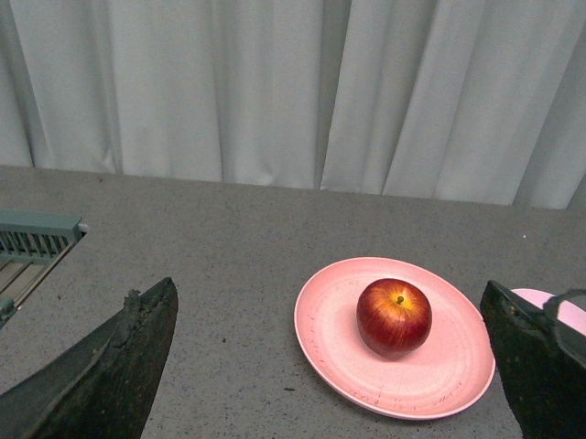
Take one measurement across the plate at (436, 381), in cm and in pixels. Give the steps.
True size: about 22.0 cm
Opposite edges: (301, 292), (488, 385)
Size in pixels = sqrt((488 - 301)^2 + (385 - 292)^2) = 209 px
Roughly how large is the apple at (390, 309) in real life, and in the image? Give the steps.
True size: about 8.0 cm
Opposite edges: (375, 280), (411, 351)
Size in pixels = sqrt((411 - 375)^2 + (351 - 280)^2) = 80 px
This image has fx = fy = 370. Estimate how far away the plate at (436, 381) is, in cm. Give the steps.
Depth = focal length * true size / size in pixels = 370 * 22.0 / 209 = 38.9 cm
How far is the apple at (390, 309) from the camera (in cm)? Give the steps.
Depth = focal length * true size / size in pixels = 370 * 8.0 / 80 = 37.0 cm
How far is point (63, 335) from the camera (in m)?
0.413
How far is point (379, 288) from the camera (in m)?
0.395
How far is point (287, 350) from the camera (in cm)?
41.1
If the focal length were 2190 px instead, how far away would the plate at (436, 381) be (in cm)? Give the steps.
Depth = focal length * true size / size in pixels = 2190 * 22.0 / 209 = 230.5 cm
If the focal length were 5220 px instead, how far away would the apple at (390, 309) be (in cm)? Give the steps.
Depth = focal length * true size / size in pixels = 5220 * 8.0 / 80 = 522.0 cm
